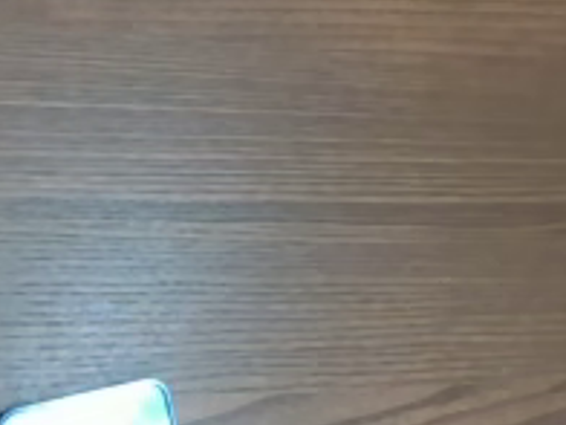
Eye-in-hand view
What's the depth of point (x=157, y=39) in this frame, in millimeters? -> roughly 455 mm
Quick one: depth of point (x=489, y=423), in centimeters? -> roughly 49 cm
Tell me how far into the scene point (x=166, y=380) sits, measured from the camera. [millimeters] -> roughly 422 mm
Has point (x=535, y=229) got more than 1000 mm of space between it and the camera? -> no
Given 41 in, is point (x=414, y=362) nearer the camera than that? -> yes
